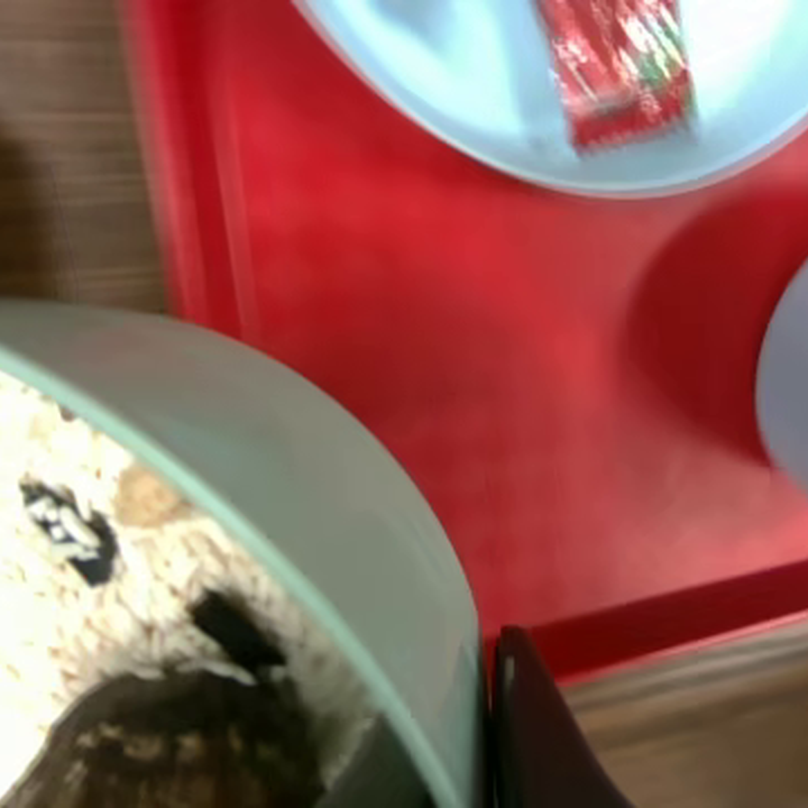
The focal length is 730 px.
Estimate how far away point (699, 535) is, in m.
0.252
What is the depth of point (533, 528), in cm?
22.9
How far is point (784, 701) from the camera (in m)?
0.295
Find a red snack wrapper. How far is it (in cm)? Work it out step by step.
Pixel: (613, 37)
Edges: (558, 76), (682, 54)
Size in the image = sqrt((682 - 558)^2 + (76 - 54)^2) = 126 px
Physical size: about 3.2 cm
Depth = focal length * physical size / size in the image = 730 * 3.2 / 126 = 18.5 cm
